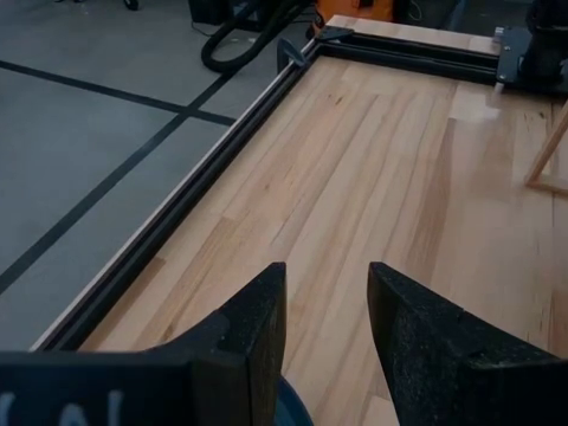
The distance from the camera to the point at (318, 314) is 0.4 m.
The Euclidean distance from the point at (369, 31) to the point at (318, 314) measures 0.6 m.
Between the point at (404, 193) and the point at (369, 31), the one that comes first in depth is the point at (404, 193).
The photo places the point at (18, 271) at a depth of 1.5 m.
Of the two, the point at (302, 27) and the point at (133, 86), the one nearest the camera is the point at (133, 86).
